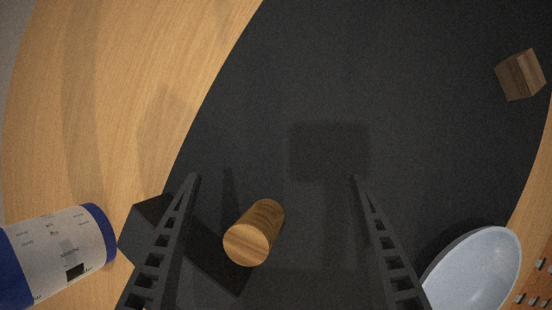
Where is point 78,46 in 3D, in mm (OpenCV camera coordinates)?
(-221, -121, 178)

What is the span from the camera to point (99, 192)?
17.9 cm

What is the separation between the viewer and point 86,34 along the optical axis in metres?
0.174

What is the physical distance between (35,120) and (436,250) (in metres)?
0.466

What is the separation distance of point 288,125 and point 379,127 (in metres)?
0.056

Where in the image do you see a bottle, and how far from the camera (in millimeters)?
[52, 253], 108 millimeters

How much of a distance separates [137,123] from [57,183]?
6.53 inches

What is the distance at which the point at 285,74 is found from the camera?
0.142 meters

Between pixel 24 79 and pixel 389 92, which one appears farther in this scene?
pixel 24 79

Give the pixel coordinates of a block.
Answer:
(200, 262)

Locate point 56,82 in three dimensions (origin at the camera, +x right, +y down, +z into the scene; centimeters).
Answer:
(-26.6, -8.8, 18.8)

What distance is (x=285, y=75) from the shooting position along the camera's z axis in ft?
0.465

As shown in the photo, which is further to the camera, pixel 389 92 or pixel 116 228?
pixel 116 228

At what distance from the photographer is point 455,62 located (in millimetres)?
120

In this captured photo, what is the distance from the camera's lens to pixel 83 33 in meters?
0.176

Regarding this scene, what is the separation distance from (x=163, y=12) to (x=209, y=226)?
176 millimetres

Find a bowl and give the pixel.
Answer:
(474, 270)

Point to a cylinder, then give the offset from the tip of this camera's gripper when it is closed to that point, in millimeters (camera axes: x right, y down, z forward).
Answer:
(254, 233), offset (-10, 25, -10)

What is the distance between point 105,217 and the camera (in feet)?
0.582

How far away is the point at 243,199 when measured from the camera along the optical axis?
0.152 meters

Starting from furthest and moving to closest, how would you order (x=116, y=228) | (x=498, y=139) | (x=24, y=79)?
(x=24, y=79) > (x=116, y=228) > (x=498, y=139)
